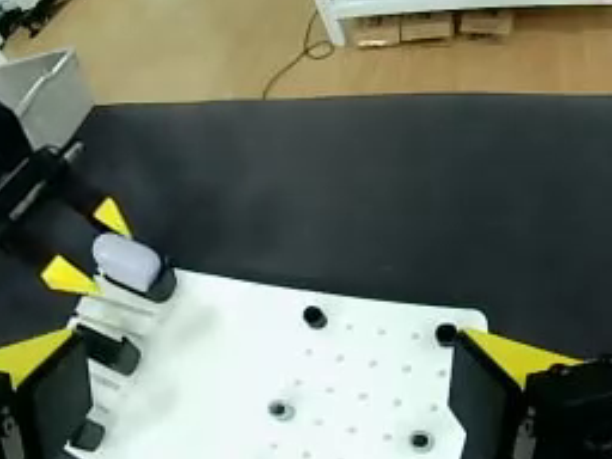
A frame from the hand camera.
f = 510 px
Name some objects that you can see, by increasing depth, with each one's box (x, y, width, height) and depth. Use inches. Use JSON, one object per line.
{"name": "cardboard box", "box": [459, 10, 55, 28], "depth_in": 62.6}
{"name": "cardboard box", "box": [402, 12, 52, 31], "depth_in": 66.1}
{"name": "cardboard box", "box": [349, 17, 53, 31], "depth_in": 70.9}

